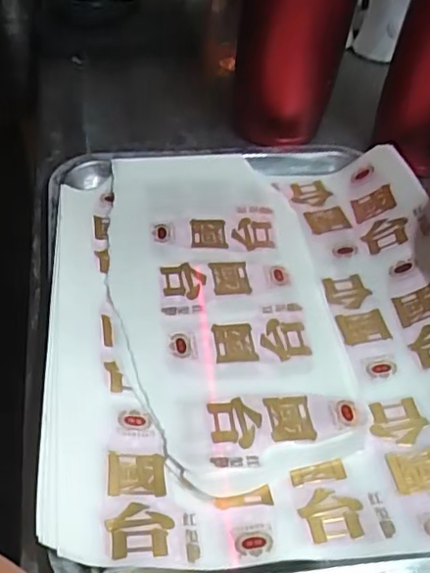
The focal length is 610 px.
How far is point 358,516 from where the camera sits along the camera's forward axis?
31.3cm

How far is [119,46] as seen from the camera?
0.666 meters

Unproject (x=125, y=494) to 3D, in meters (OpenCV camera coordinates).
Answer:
(-0.046, 0.108, 0.305)

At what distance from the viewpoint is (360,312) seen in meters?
0.416

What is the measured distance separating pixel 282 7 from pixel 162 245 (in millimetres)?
210

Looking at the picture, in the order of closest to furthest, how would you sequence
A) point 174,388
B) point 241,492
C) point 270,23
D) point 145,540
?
1. point 145,540
2. point 241,492
3. point 174,388
4. point 270,23

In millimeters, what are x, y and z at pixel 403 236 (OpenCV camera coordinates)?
(131, -33, 446)

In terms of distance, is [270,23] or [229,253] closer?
[229,253]

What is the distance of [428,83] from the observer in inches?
19.56

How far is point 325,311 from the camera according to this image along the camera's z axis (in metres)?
0.414

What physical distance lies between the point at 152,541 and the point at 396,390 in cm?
17.5

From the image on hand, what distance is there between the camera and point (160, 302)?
1.323 ft

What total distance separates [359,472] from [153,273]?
7.39 inches

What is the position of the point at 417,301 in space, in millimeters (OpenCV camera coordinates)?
(132, 11, 411)

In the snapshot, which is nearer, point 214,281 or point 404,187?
point 214,281

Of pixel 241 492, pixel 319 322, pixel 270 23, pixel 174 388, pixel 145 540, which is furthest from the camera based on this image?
pixel 270 23

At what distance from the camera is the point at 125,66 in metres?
0.643

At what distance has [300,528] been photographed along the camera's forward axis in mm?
306

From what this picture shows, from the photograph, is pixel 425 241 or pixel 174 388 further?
pixel 425 241

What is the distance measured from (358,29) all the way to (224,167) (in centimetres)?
29.5

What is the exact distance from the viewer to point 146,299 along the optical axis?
1.328 feet

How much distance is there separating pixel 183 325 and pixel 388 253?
158mm
